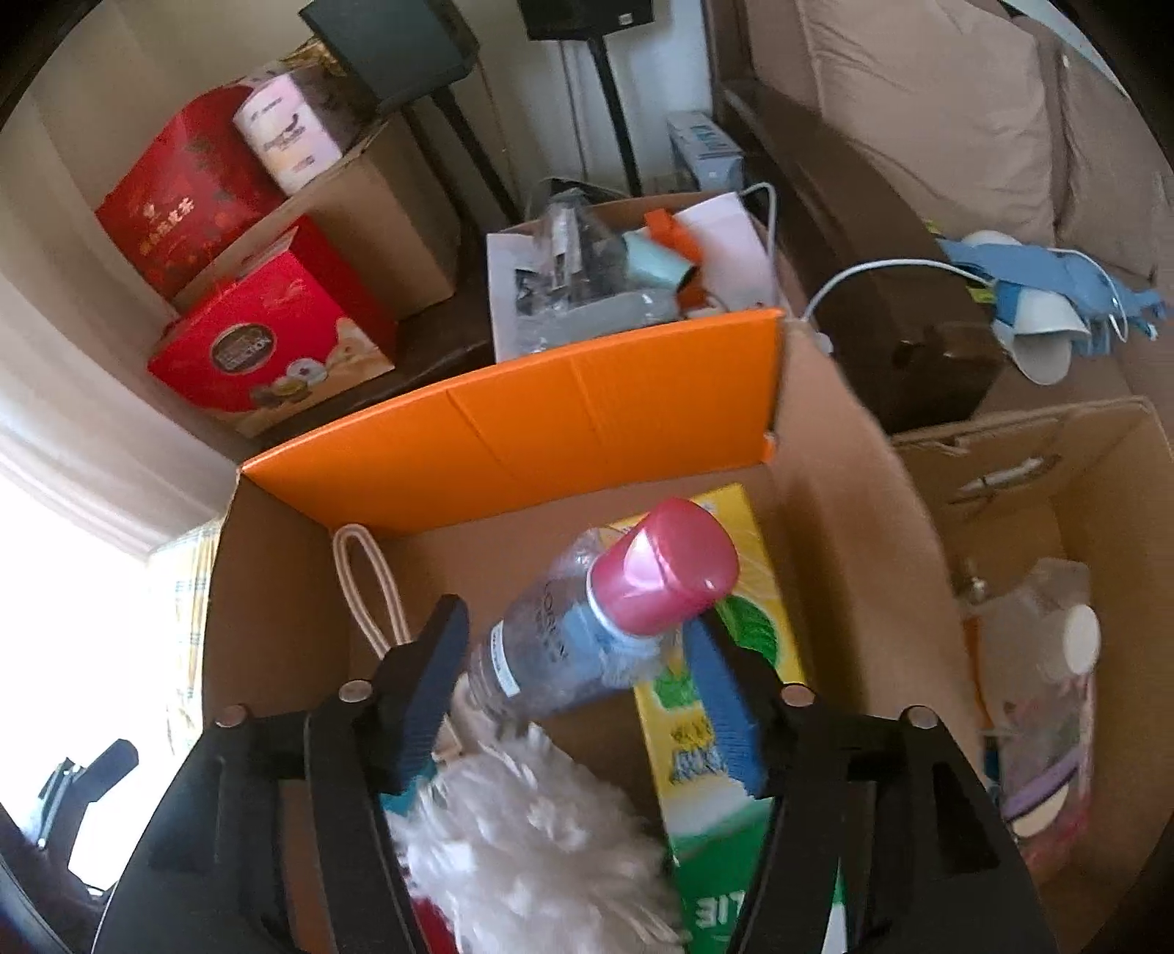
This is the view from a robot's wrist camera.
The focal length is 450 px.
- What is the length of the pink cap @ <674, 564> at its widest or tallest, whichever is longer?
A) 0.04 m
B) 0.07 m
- A
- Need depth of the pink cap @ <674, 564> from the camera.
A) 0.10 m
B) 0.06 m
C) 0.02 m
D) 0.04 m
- A
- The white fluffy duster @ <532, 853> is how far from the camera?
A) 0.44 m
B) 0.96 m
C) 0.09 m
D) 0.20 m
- C
